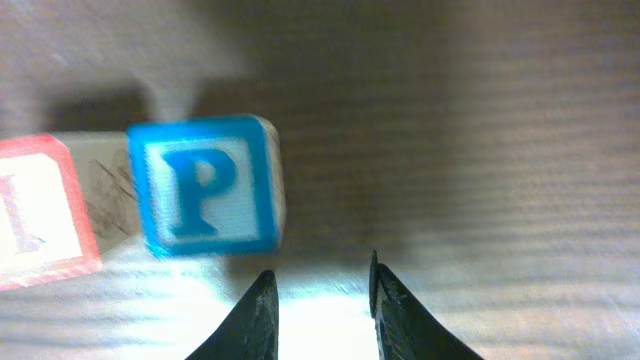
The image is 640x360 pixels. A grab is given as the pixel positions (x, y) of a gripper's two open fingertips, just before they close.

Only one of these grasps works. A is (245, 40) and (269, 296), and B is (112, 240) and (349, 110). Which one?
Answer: A

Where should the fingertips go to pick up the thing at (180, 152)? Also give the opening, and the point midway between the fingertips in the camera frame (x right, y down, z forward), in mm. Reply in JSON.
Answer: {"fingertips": [[161, 106], [292, 237]], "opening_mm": 53, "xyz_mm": [-25, -1, 94]}

